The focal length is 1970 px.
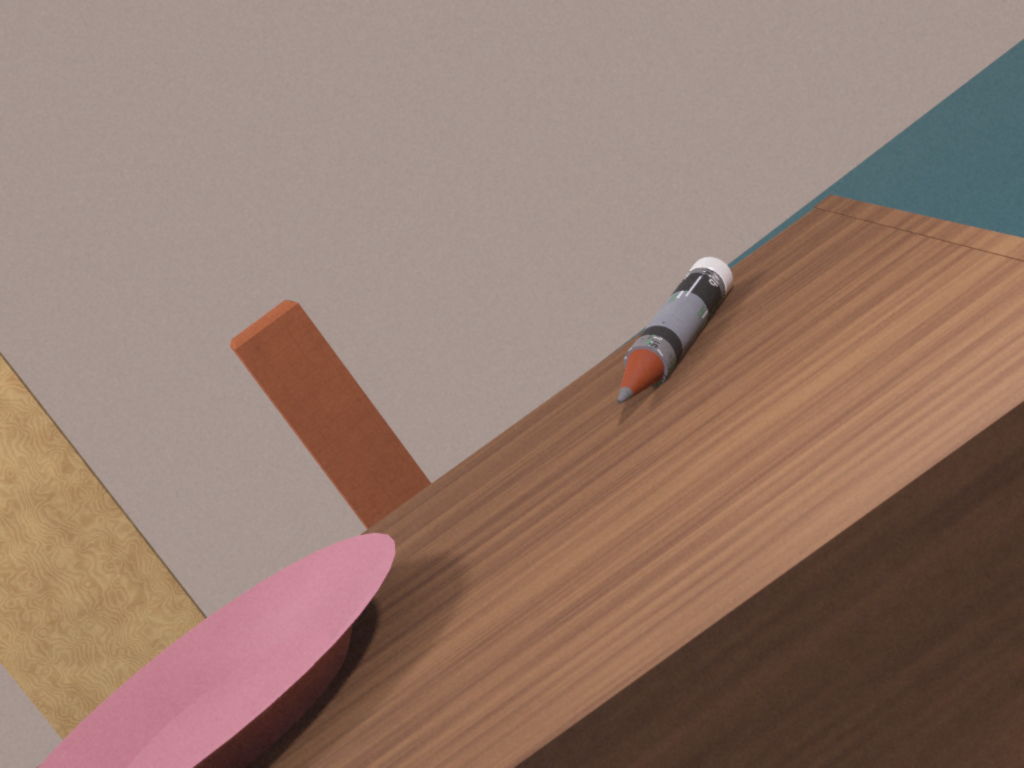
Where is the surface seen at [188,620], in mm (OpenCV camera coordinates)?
(-391, 286, 2389)

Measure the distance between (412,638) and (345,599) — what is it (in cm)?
4.6

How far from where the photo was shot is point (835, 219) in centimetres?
65.3

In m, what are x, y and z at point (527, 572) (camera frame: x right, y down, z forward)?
(0.004, 0.050, 0.527)

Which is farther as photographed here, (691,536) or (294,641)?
(294,641)

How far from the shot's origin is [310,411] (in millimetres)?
1540

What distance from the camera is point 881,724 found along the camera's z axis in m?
0.422

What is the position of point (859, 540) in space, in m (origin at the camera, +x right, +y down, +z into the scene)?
(0.073, 0.033, 0.415)

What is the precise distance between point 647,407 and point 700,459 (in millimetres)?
79

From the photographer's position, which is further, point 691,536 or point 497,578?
point 497,578

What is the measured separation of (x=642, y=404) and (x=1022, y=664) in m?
0.199

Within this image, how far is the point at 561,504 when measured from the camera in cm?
56.3

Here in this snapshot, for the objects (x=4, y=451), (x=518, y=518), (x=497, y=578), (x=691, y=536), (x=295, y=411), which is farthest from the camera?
(x=4, y=451)

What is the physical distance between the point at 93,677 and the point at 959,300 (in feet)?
6.574

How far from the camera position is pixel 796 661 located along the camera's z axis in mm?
418

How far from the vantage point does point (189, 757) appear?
55.9 cm

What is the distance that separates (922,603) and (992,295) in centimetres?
10.1

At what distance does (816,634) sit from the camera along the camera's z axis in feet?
1.370

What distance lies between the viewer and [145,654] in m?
2.381

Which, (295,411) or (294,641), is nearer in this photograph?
(294,641)

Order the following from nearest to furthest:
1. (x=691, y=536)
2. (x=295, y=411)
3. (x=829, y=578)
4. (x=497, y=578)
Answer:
1. (x=829, y=578)
2. (x=691, y=536)
3. (x=497, y=578)
4. (x=295, y=411)

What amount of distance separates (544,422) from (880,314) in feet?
0.524

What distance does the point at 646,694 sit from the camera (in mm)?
415
